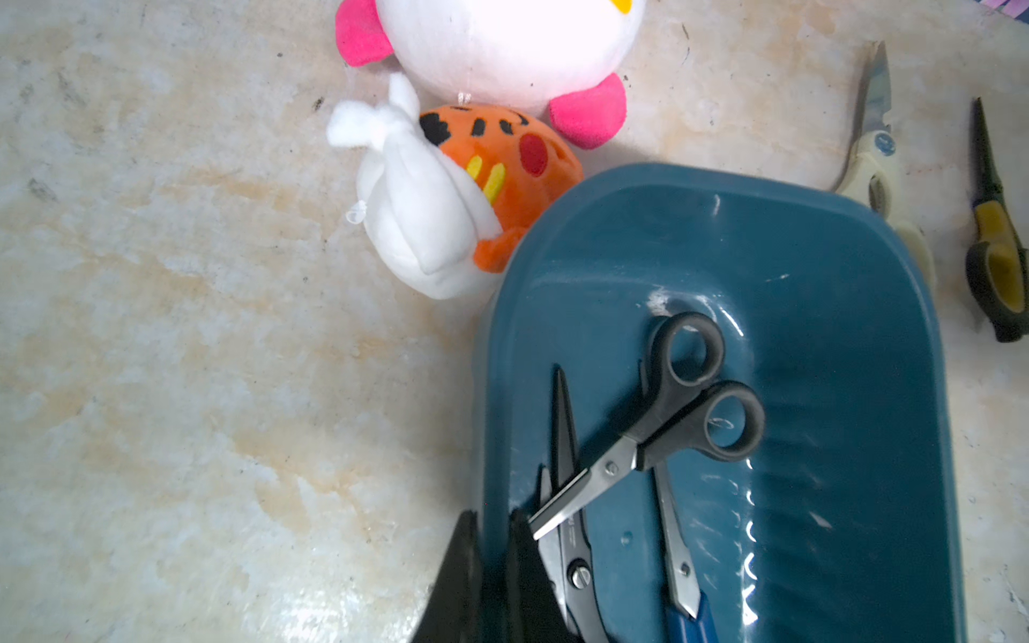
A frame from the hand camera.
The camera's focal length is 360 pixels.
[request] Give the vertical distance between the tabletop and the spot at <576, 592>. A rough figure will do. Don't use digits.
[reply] thirty-two millimetres
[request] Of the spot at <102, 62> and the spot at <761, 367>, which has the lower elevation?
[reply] the spot at <102, 62>
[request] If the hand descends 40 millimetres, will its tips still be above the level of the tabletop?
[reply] yes
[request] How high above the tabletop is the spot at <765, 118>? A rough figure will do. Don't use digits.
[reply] zero millimetres
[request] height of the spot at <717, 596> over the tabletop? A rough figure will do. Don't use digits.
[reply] eighteen millimetres
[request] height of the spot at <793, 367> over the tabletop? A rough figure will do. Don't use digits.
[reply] forty-six millimetres
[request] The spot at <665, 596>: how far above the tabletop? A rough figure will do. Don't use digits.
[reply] twenty-four millimetres
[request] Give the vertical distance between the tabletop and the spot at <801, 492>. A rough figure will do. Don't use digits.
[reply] forty-two millimetres
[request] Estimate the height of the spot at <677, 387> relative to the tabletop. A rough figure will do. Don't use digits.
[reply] thirty-seven millimetres
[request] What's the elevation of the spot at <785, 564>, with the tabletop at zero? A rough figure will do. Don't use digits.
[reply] thirty-three millimetres
